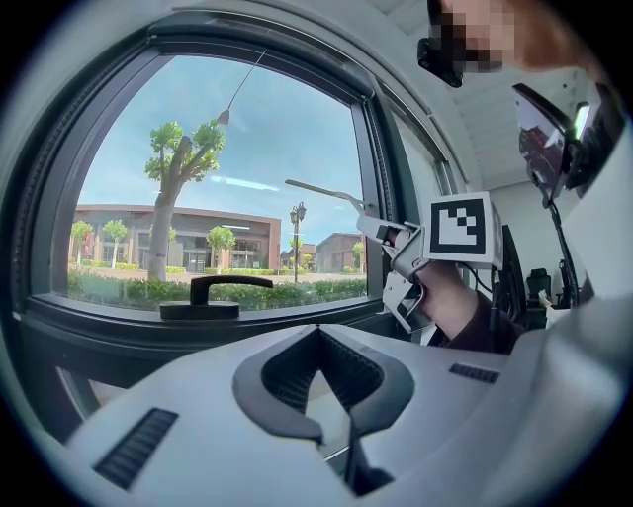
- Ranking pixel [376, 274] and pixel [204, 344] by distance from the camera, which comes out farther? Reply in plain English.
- Pixel [376, 274] is further away.
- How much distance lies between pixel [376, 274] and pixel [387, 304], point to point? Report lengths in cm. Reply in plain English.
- About 21.1 centimetres, straight-line.
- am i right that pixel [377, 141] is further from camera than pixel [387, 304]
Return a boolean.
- True
